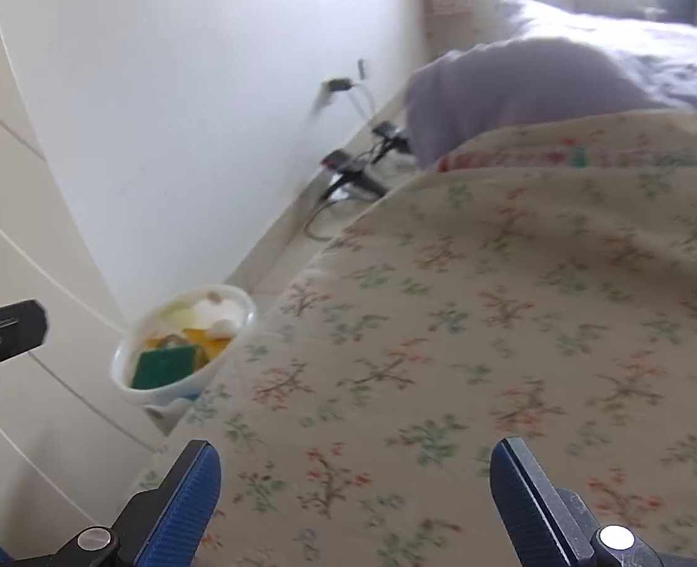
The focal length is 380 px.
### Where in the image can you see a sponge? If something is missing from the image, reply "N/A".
[163, 368]

